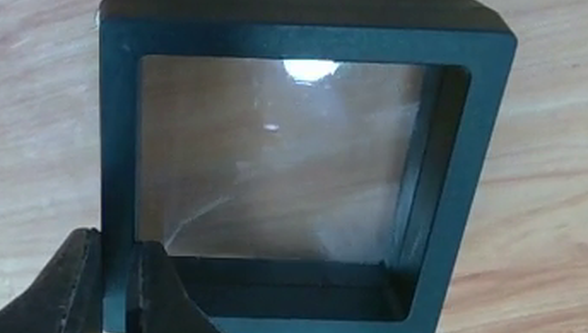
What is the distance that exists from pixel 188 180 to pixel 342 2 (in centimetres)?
5.0

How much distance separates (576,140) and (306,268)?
6.1 centimetres

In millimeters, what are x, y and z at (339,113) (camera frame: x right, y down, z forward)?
(8, -11, 153)

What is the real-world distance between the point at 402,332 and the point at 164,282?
69 millimetres

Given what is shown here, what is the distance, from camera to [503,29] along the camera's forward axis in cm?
13.2

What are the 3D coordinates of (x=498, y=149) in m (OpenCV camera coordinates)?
(0.041, -0.004, 0.162)

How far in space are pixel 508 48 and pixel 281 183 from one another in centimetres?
5.3

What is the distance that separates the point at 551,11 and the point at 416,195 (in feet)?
0.140

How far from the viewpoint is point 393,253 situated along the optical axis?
6.56 inches

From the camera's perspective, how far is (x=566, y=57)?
153 mm

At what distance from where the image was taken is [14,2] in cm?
13.6

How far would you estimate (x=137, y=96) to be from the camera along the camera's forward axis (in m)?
0.127

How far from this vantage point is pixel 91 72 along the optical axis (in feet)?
0.474

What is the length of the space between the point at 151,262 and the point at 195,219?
42 millimetres

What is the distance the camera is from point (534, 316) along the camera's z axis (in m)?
0.187

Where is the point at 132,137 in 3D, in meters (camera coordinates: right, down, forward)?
(-0.029, -0.005, 0.129)

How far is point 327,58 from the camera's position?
0.422 feet

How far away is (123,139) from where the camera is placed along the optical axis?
0.129 meters
